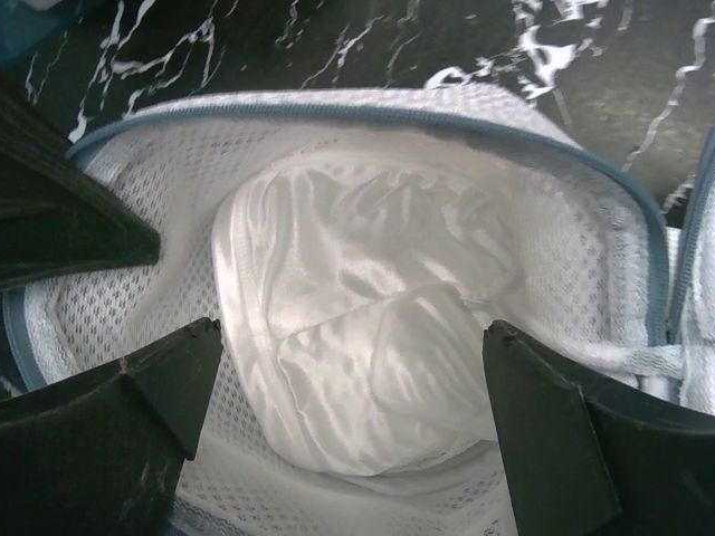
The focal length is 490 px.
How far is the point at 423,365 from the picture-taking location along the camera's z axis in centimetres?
20.0

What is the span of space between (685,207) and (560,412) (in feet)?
0.590

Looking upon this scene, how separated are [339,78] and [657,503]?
25.0 centimetres

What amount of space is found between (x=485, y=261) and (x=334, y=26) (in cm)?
16.3

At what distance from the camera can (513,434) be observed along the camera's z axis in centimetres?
11.5

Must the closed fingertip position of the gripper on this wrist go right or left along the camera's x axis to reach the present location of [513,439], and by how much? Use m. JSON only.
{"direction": "right", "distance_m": 0.040}

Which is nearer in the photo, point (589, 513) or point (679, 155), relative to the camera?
point (589, 513)

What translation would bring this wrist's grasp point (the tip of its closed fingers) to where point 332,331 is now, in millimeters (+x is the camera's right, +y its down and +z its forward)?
(-8, 8, 60)

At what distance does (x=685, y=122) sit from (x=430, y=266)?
0.140 m

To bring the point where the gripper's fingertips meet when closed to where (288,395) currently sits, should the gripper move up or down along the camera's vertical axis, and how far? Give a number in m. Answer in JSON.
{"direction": "down", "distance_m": 0.034}

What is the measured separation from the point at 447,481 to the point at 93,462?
0.161 m

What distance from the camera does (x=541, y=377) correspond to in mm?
96

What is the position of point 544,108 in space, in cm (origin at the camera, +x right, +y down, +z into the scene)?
(9.3, -7.9, 23.6)

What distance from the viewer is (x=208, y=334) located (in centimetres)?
13.8

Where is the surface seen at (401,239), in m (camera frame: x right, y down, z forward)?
(0.019, -0.012, 0.205)

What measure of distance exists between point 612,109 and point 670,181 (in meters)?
0.043

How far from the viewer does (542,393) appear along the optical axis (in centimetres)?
9.6

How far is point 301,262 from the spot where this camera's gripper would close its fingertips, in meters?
0.067

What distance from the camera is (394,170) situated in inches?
7.75

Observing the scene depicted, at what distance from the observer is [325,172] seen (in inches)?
7.77

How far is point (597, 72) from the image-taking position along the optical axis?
0.231m

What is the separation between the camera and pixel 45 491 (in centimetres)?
6.9

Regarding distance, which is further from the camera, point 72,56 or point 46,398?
point 72,56

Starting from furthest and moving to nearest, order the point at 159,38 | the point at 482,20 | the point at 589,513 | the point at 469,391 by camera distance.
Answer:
the point at 159,38 → the point at 482,20 → the point at 469,391 → the point at 589,513

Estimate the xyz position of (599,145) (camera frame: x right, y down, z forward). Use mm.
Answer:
(116, -59, 228)

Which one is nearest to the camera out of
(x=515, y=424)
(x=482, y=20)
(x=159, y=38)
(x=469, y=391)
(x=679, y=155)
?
(x=515, y=424)

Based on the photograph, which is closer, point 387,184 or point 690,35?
point 387,184
